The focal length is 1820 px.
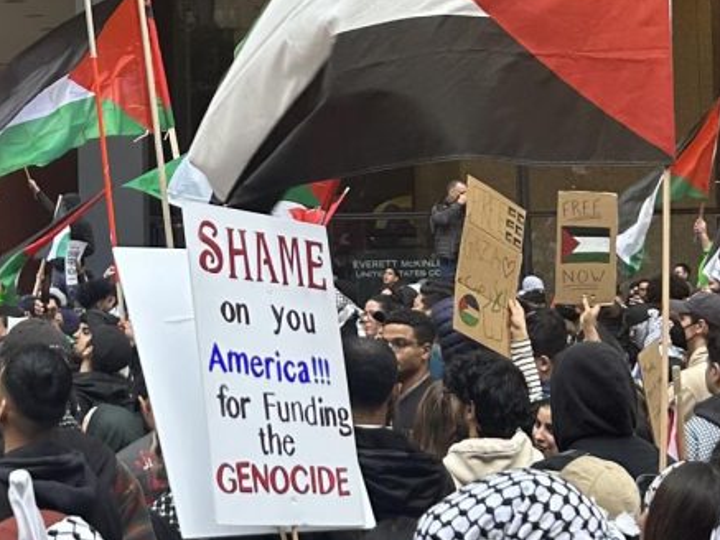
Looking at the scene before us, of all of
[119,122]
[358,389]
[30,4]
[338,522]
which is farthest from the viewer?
[30,4]

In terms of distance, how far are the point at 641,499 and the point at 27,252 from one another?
768cm

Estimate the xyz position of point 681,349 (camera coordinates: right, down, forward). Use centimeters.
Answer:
(211, 52, 1240)

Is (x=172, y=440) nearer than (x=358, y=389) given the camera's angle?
Yes

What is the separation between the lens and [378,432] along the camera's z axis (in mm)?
5215

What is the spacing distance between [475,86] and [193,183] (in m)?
3.08

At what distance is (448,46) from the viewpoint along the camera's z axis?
19.3ft

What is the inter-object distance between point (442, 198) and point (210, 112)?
21409mm

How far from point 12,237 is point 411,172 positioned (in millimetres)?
6243

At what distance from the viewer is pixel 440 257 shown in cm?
2063

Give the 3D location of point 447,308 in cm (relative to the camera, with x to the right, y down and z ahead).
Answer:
(58, 26, 1246)

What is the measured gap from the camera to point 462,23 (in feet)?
19.4

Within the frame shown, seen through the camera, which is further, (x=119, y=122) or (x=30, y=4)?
(x=30, y=4)

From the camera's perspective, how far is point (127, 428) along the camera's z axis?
790cm

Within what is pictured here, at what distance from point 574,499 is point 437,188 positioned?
79.0 ft

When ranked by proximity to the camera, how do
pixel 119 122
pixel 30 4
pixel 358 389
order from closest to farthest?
pixel 358 389
pixel 119 122
pixel 30 4

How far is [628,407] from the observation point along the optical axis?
719cm

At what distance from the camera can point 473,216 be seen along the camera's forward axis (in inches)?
348

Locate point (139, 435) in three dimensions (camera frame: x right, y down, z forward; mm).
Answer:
(-971, 731, 7991)

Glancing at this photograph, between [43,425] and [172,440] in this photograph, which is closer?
[172,440]

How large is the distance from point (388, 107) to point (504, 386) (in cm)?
118

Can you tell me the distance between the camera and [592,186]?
90.3 ft

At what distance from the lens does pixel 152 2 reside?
27780 millimetres
